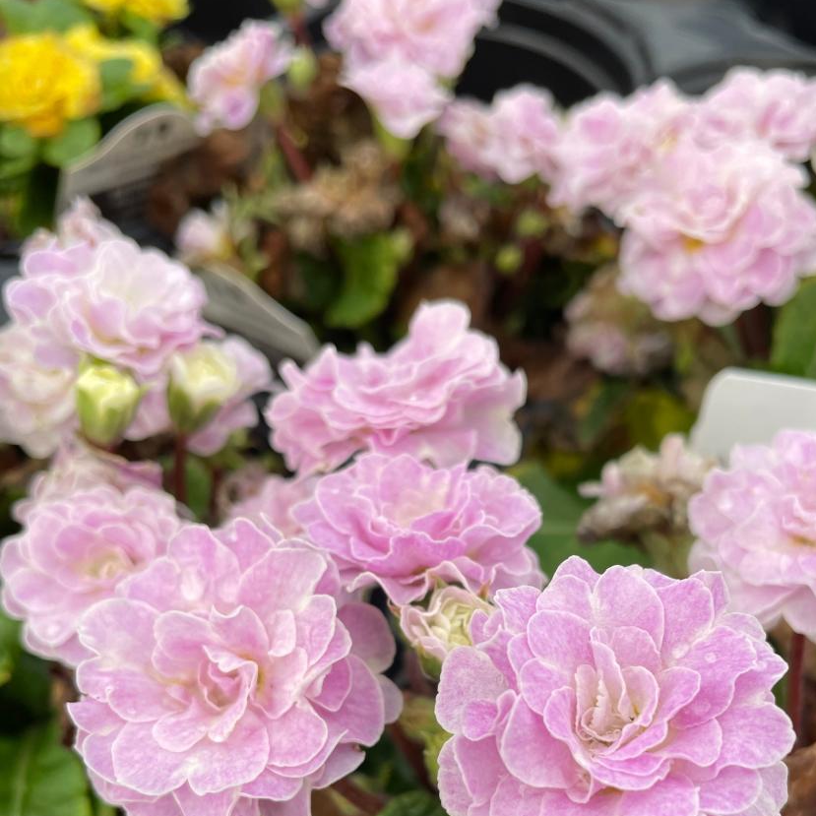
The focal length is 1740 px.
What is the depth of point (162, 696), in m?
0.184
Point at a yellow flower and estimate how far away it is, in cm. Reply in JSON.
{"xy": [131, 53], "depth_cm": 32.4}
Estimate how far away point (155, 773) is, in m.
0.178
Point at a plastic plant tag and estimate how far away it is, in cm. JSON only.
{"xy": [764, 409], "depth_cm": 24.3}
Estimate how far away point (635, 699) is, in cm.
17.3
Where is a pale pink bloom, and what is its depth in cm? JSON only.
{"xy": [612, 738], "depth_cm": 17.1}
